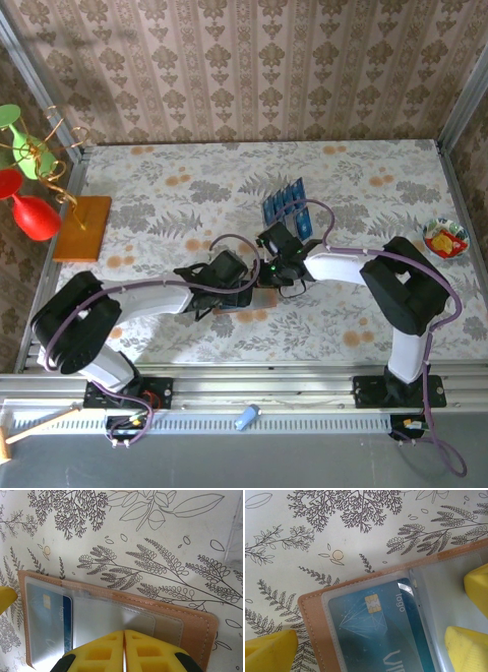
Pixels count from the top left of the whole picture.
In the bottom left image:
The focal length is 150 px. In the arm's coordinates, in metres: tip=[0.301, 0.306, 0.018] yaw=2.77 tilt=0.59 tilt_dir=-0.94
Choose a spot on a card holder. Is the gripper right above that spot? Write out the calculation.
Card holder: at (114, 594)
Spot straight below the gripper: (127, 634)
Error right in the picture ~ -0.008 m
Error up in the picture ~ 0.027 m
Picture right, in the arm's axes = (cos(yaw), sin(yaw)) = (cos(2.77), sin(2.77)) = (-0.932, 0.363)
Picture up, in the arm's axes = (-sin(yaw), cos(yaw)) = (-0.363, -0.932)
Move = error right * picture right + error up * picture up = -0.008 * (-0.932, 0.363) + 0.027 * (-0.363, -0.932) = (-0.002, -0.028) m
Goal = tip + move = (0.301, 0.306) + (-0.002, -0.028) = (0.299, 0.278) m
Length of the move = sqrt((-0.002)**2 + (-0.028)**2) = 0.028 m
Lined up (within 0.02 m)? 0.028 >= 0.02, so no
